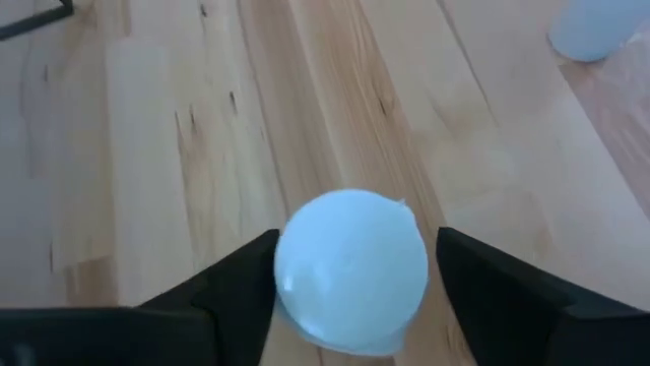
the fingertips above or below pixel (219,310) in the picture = Above.
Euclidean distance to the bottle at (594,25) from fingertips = 16.2 cm.
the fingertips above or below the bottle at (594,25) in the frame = Below.
